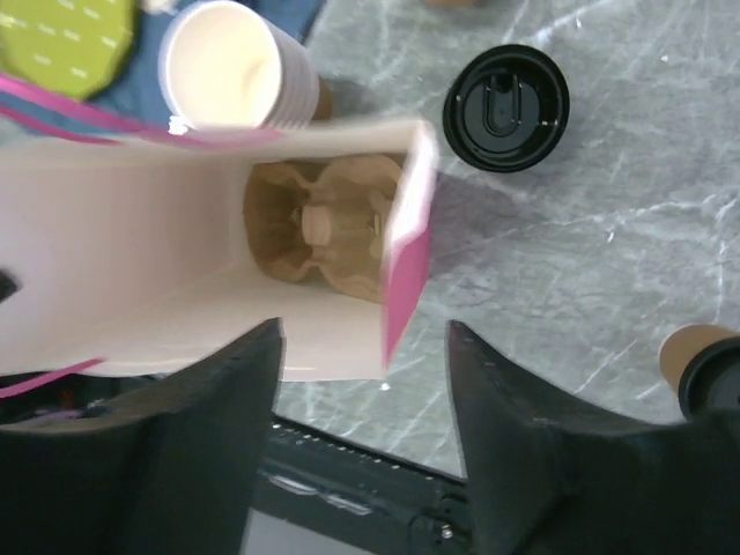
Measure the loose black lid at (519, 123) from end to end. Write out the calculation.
Physical span ~ 8.9 cm
Opposite edges: (464, 68), (549, 153)
Span in pixels = sqrt((549 - 464)**2 + (153 - 68)**2) = 120 px
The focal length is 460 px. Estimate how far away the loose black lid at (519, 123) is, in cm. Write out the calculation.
Distance = focal length * physical span / span in pixels = 460 * 8.9 / 120 = 34.1 cm
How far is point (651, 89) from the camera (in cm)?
38.4
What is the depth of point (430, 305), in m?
0.456
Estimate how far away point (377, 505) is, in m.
0.502
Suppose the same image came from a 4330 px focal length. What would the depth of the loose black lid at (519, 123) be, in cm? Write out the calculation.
Distance = focal length * physical span / span in pixels = 4330 * 8.9 / 120 = 321.1 cm
